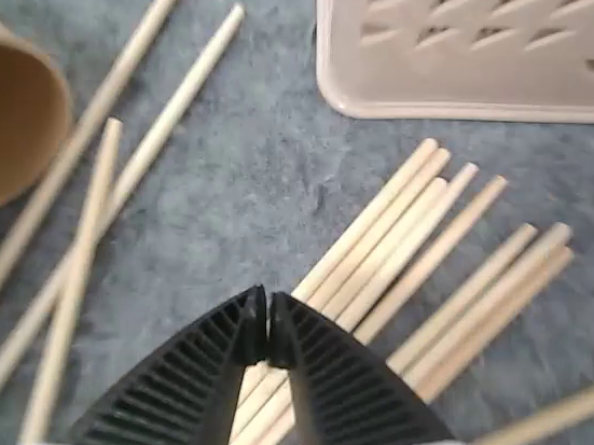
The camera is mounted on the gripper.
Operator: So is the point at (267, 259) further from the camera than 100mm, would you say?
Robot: Yes
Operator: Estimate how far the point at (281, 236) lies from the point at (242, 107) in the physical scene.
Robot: About 53mm.
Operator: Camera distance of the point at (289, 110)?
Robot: 189mm, roughly.
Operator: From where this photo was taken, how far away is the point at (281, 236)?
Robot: It's about 179mm away.
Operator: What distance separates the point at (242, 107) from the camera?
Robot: It's roughly 190mm from the lens.
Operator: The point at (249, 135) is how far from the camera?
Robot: About 188mm from the camera.
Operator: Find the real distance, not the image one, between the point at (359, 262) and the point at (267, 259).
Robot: 33mm
